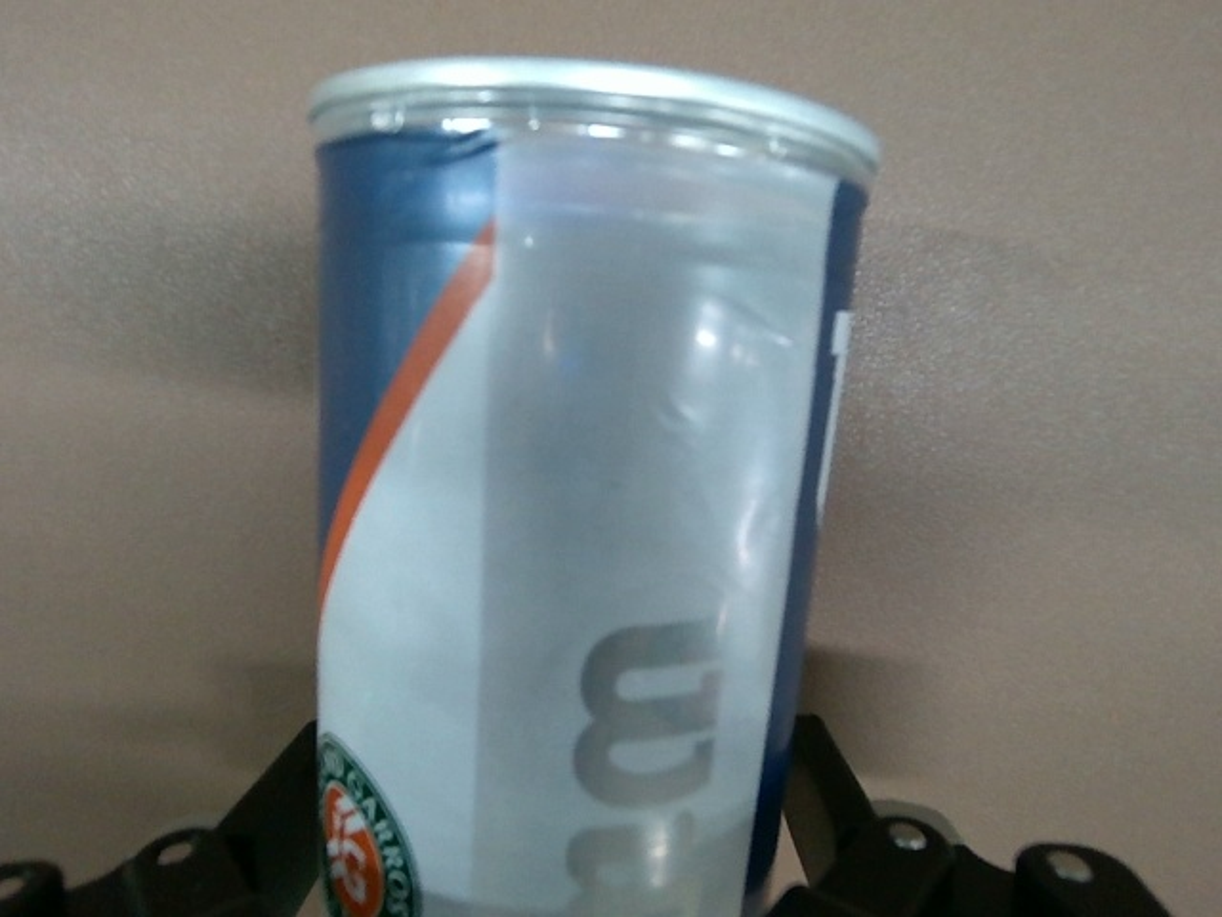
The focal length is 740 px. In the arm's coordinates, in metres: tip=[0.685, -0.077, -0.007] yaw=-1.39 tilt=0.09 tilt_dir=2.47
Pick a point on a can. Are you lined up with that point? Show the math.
Can: at (587, 272)
Spot straight below the gripper: (567, 730)
Offset right in the picture ≈ 0.012 m
Offset up in the picture ≈ 0.094 m
Picture right, in the arm's axes = (cos(yaw), sin(yaw)) = (cos(-1.39), sin(-1.39)) = (0.180, -0.984)
Picture up, in the arm's axes = (-sin(yaw), cos(yaw)) = (0.984, 0.180)
Move = offset right × picture right + offset up × picture up = 0.012 × (0.180, -0.984) + 0.094 × (0.984, 0.180) = (0.095, 0.005) m
Target = tip + move = (0.685, -0.077) + (0.095, 0.005) = (0.780, -0.072) m
Length of the move = √(0.095² + 0.005²) = 0.095 m
Lined up (within 0.02 m)? 0.095 ≥ 0.02, so no
